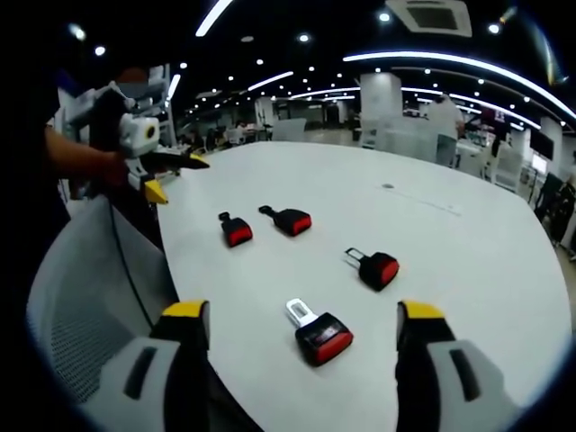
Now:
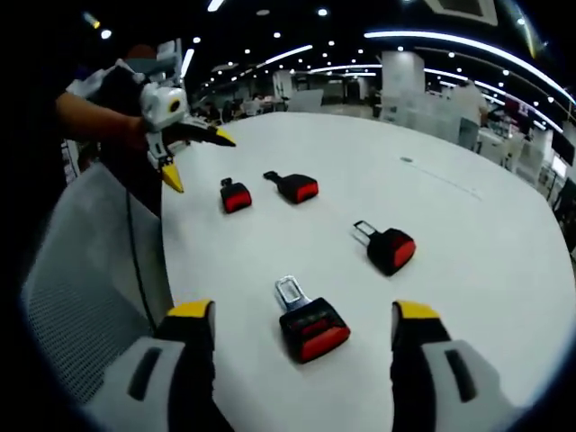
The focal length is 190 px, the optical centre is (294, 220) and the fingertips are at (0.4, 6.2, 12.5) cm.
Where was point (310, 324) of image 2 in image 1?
[321, 333]
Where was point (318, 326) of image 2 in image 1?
[327, 334]
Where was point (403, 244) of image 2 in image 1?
[388, 264]
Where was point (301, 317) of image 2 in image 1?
[313, 328]
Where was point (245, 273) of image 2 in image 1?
[256, 298]
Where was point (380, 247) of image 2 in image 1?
[369, 268]
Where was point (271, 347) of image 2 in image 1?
[288, 356]
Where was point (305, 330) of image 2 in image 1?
[317, 338]
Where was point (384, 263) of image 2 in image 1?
[374, 281]
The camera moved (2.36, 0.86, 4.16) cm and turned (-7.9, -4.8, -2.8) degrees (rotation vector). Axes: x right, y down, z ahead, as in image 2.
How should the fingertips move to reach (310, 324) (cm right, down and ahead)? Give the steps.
Match in image 1: (321, 333)
Lens distortion: too large to triangulate
Estimated depth ≈ 13.6 cm
Right of the camera ≈ 1.3 cm
Down from the camera ≈ 8.4 cm
Offset = (right, down, depth) − fingertips = (1.3, 8.4, 13.6) − (0.4, 6.2, 12.5) = (0.9, 2.2, 1.1) cm
If I closed now, would that point be between the fingertips? no
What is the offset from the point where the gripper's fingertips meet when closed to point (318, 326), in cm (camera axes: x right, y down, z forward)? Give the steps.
Match in image 1: (327, 334)
Lens distortion: too large to triangulate
Estimated depth ≈ 13.4 cm
Right of the camera ≈ 1.9 cm
Down from the camera ≈ 8.5 cm
Offset = (right, down, depth) − fingertips = (1.9, 8.5, 13.4) − (0.4, 6.2, 12.5) = (1.5, 2.3, 0.9) cm
If I closed now, would that point be between the fingertips? no
